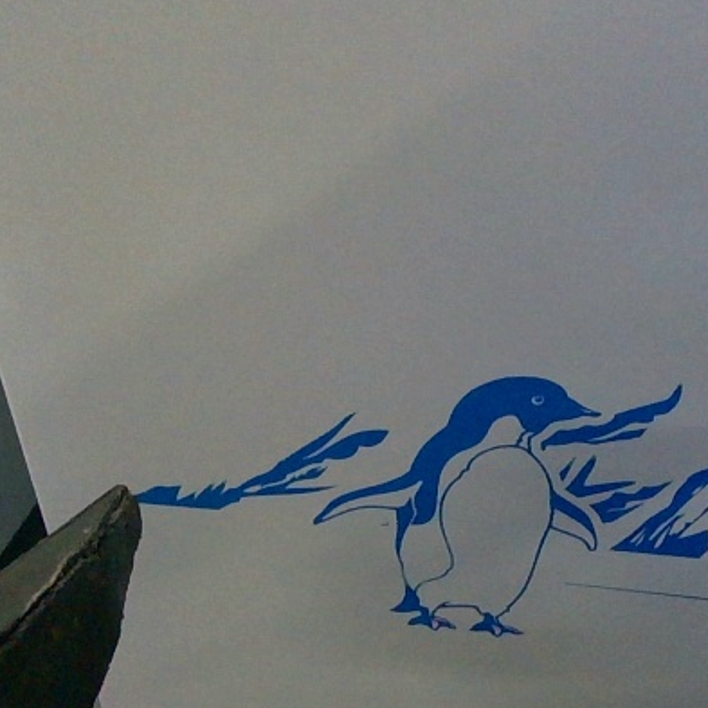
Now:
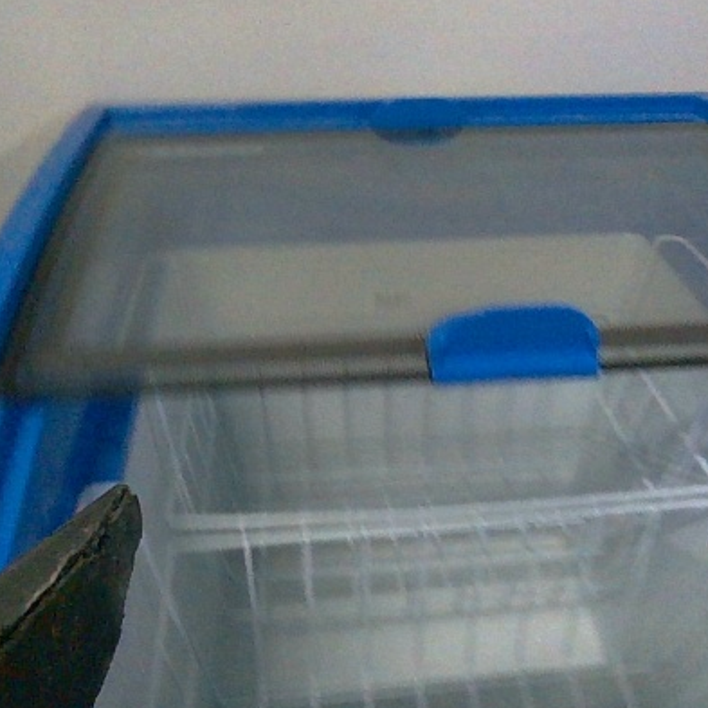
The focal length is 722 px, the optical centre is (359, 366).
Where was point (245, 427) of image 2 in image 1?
hidden
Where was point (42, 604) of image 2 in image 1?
on the gripper
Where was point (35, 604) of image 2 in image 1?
on the gripper
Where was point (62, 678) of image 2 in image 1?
on the gripper
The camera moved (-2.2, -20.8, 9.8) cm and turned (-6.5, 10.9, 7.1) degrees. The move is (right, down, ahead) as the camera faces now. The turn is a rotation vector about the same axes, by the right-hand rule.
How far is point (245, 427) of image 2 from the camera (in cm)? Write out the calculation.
Match in image 1: hidden, so can't triangulate
Depth ≈ 68.7 cm
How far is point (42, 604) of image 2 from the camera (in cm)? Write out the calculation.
Match in image 1: it moves with the camera, so can't triangulate
Depth ≈ 7.4 cm
